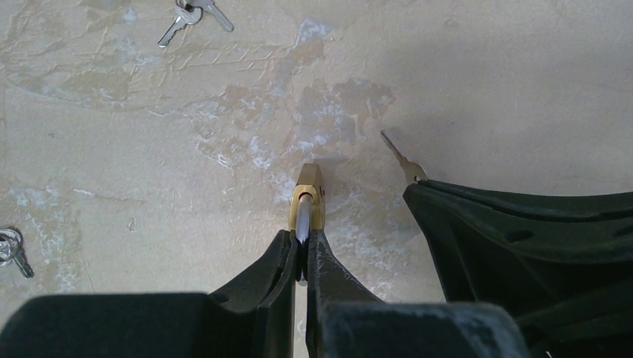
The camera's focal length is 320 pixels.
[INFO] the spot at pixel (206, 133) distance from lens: 20.1 cm.
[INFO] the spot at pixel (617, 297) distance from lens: 7.9 cm.
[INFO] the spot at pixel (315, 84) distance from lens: 20.0 cm.
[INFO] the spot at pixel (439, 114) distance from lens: 20.5 cm.
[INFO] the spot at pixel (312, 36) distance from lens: 19.7 cm.
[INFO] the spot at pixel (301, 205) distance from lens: 14.5 cm.
